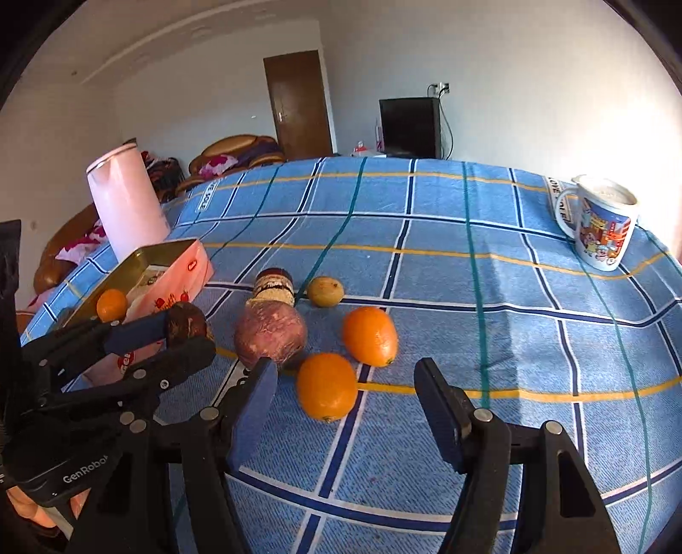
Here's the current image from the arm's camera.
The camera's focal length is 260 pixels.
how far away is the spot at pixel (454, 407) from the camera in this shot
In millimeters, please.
75
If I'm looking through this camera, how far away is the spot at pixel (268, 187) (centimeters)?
40.6
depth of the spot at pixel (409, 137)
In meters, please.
1.526
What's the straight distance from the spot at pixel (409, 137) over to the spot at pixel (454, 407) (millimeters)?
1871
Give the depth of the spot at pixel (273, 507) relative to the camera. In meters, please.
0.101
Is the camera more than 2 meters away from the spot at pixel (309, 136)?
Yes
